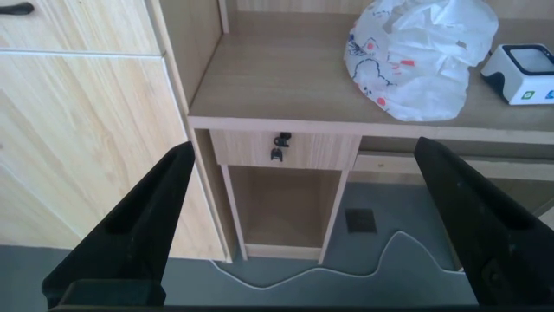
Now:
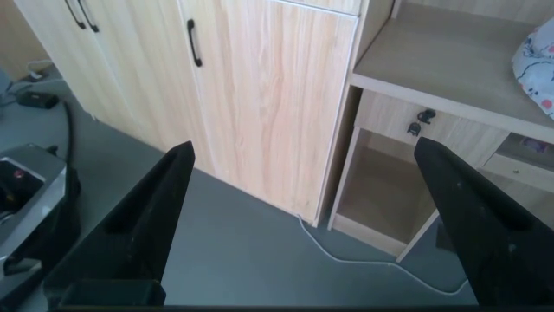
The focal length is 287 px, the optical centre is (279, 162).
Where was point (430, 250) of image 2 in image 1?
[344, 239]
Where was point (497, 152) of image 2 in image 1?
[359, 153]
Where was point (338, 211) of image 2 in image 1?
[246, 242]
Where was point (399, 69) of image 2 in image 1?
[240, 96]
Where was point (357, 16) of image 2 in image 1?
[161, 55]
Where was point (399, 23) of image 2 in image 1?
[233, 38]
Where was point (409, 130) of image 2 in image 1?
[272, 156]
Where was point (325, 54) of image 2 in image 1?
[146, 103]
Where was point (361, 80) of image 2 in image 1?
[202, 121]
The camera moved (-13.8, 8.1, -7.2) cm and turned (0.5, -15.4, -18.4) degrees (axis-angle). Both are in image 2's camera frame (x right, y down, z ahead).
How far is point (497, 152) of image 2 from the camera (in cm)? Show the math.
In image 1: (359, 153)
Lens distortion: small
Corrected for the turn = (359, 153) rotated by (-0.5, 15.4, 18.4) degrees = (448, 197)
Shift in x = 448 - 497 = -49 px
Pixels from centre = 448 - 279 = 169 px
Depth = (focal length * move right - pixels from centre * move ahead) / shift = (287 * (-13.8) - 169 * (-7.2)) / (-49) = (-3960.6 - (-1216.8)) / (-49) = -2743.8 / (-49) = 56.0 cm
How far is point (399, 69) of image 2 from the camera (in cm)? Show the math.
In image 1: (240, 96)
Lens distortion: small
Corrected for the turn = (240, 96) rotated by (-0.5, 15.4, 18.4) degrees = (339, 101)
Shift in x = 339 - 399 = -60 px
Pixels from centre = 339 - 279 = 60 px
Depth = (focal length * move right - pixels from centre * move ahead) / shift = (287 * (-13.8) - 60 * (-7.2)) / (-60) = (-3960.6 - (-432)) / (-60) = -3528.6 / (-60) = 58.8 cm
